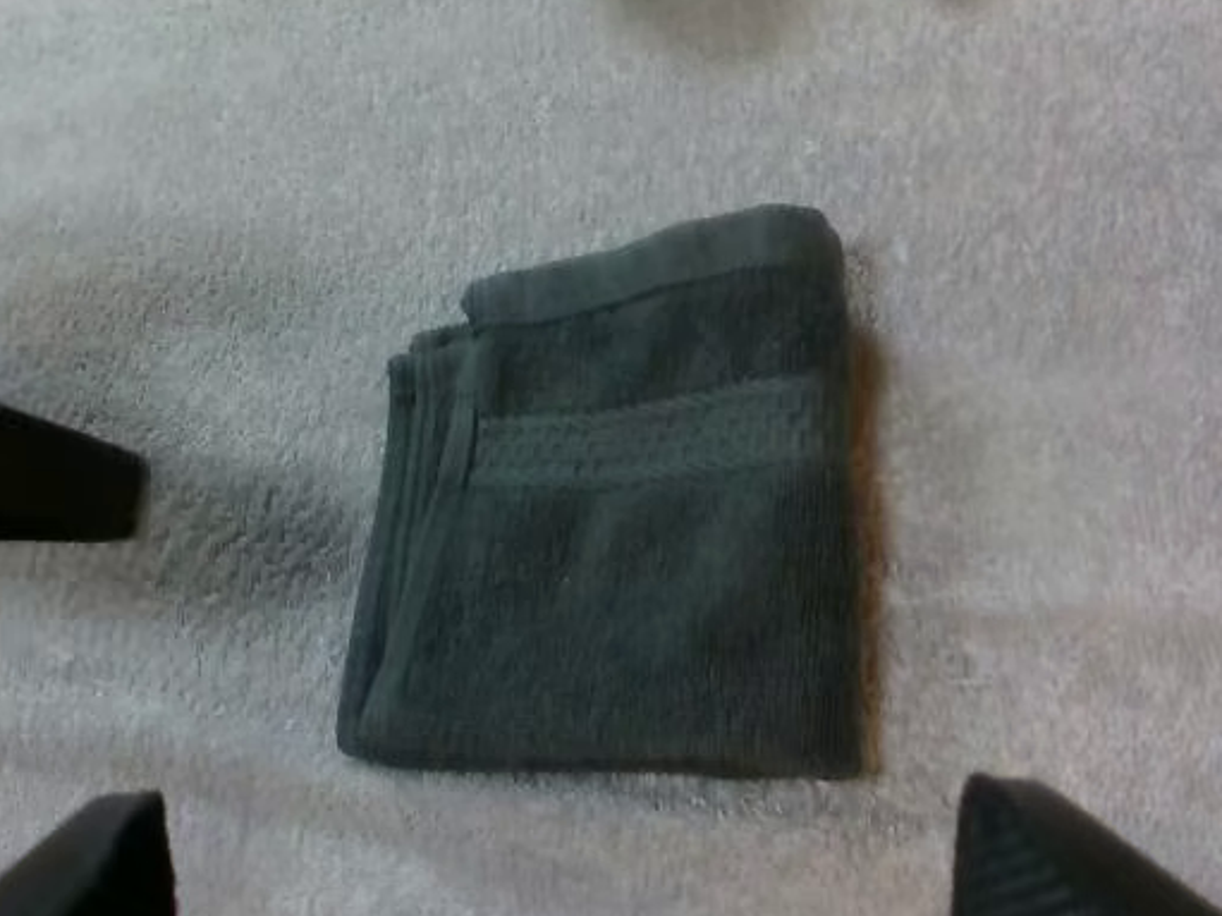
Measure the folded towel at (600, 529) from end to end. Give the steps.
Physical size ~ 13.5 cm
Opposite edges: (600, 252), (600, 771)
Size in the image = 771 - 252 = 519 px
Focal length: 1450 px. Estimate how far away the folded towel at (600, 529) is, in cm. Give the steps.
Depth = focal length * physical size / size in the image = 1450 * 13.5 / 519 = 37.7 cm
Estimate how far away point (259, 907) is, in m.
0.40
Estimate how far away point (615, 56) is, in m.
0.43
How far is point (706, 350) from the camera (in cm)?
35.9
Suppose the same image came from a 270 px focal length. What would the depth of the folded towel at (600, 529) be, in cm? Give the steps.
Depth = focal length * physical size / size in the image = 270 * 13.5 / 519 = 7.0 cm
